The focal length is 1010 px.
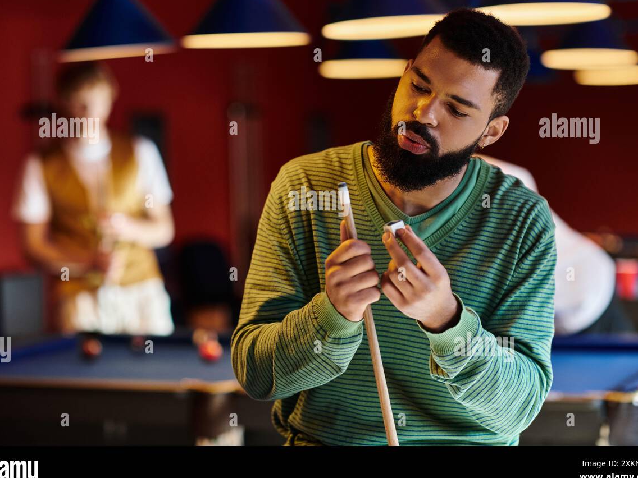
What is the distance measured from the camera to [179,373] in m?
3.16

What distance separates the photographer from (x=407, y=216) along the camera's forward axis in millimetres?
1604

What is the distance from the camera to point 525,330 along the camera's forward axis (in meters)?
1.56

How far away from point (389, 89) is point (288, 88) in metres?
6.37

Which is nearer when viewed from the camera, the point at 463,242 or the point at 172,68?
the point at 463,242

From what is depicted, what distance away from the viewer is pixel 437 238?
1.60 metres

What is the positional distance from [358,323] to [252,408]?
1428 mm

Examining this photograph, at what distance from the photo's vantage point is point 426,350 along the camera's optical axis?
1.58 m

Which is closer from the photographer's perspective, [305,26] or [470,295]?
[470,295]

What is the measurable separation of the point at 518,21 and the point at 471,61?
1.16m

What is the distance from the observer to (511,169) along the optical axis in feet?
12.0

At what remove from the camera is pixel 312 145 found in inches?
330

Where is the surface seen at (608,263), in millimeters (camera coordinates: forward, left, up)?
(4033, -1157, -100)

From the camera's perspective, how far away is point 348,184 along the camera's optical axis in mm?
1641

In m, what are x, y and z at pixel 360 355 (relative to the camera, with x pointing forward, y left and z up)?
(1.60, -0.07, -0.18)

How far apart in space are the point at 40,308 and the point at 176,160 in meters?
2.17

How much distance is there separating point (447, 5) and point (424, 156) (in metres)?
3.84

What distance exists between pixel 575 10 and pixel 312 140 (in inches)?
237

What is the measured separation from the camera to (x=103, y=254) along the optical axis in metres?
4.07

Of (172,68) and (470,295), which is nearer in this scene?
(470,295)

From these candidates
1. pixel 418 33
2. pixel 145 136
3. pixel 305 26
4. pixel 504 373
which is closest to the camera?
pixel 504 373

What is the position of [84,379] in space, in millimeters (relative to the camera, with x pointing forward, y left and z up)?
(3016, 700, -420)

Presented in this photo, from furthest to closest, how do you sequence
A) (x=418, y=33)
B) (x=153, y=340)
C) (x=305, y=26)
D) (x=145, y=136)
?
1. (x=305, y=26)
2. (x=145, y=136)
3. (x=153, y=340)
4. (x=418, y=33)
